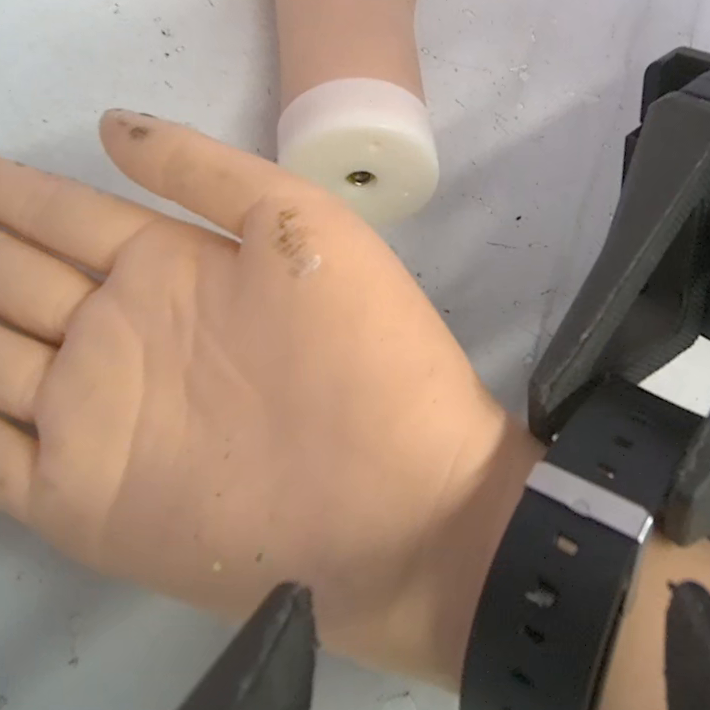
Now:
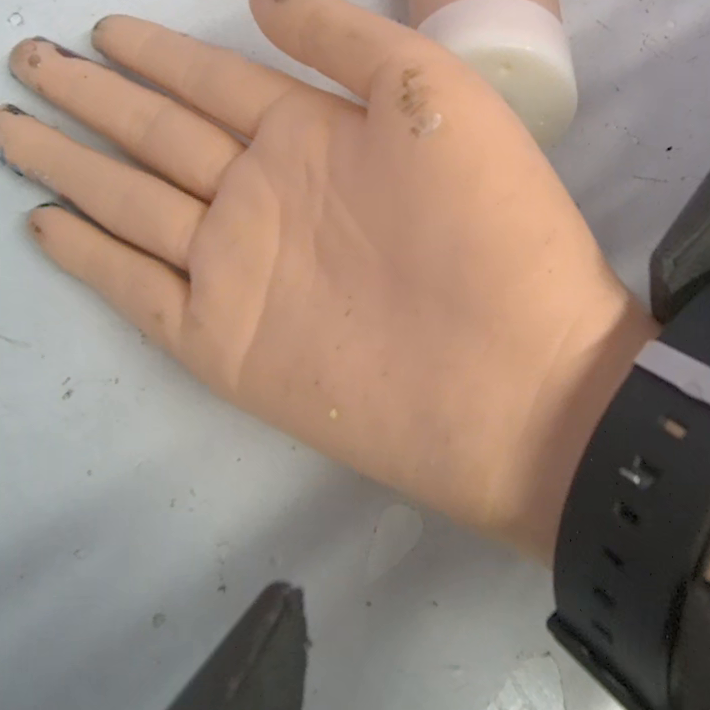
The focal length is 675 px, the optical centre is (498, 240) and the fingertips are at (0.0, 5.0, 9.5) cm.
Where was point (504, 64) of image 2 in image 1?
[373, 141]
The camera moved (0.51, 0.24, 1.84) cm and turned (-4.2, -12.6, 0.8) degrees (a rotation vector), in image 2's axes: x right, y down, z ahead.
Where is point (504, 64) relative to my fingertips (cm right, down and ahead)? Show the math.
In image 1: (373, 141)
Lens distortion: small, but non-square pixels can throw off triangulation
Depth ≈ 17.7 cm
Right of the camera ≈ 0.2 cm
Down from the camera ≈ -4.3 cm
From the fingertips = (right, down, depth) − fingertips = (0.2, -4.3, 17.7) − (0.0, 5.0, 9.5) = (0.2, -9.3, 8.2) cm
Is that point where the fingertips would close? no
